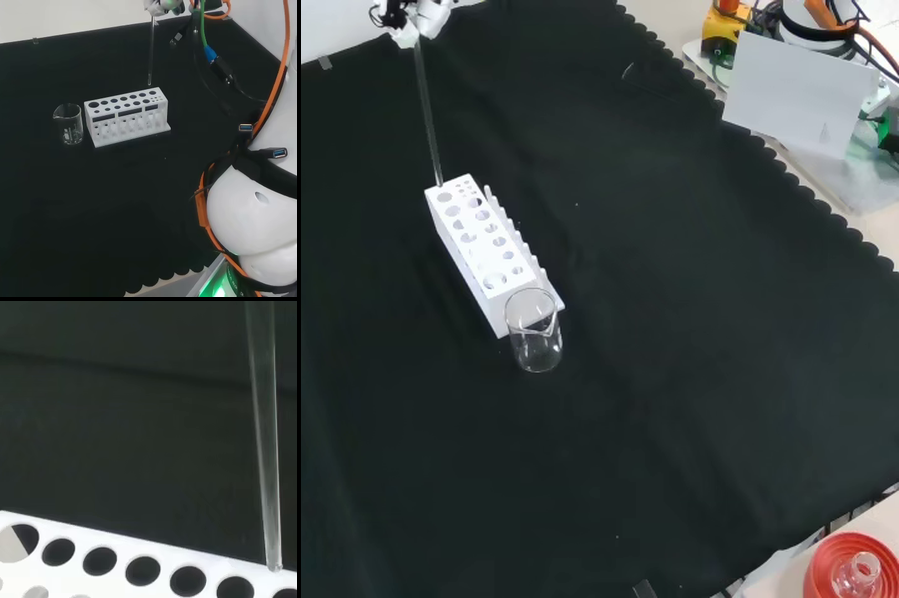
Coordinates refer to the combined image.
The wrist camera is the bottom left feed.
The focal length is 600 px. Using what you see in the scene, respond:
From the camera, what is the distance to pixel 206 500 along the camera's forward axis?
507mm

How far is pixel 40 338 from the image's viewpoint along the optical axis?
0.693 m

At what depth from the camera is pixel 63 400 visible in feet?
2.026

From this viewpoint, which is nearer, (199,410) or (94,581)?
(94,581)

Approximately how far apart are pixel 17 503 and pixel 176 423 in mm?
163

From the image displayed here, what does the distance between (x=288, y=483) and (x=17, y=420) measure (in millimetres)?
274

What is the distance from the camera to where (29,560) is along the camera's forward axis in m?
0.388

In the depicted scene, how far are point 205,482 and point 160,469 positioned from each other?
0.141 ft

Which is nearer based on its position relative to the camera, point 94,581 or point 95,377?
point 94,581

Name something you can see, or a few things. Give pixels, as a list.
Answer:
- rod [263, 397]

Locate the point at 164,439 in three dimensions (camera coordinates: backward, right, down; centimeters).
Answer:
(-56.2, 1.5, -1.0)

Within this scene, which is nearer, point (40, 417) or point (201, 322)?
point (40, 417)

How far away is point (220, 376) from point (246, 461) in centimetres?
11.6

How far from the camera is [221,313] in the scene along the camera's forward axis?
0.676 m

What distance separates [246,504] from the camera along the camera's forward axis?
49.9 centimetres

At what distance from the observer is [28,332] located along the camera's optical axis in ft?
2.309

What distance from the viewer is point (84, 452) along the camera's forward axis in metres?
0.565

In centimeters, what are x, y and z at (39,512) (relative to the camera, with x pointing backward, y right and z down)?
(-52.6, -9.3, 5.5)
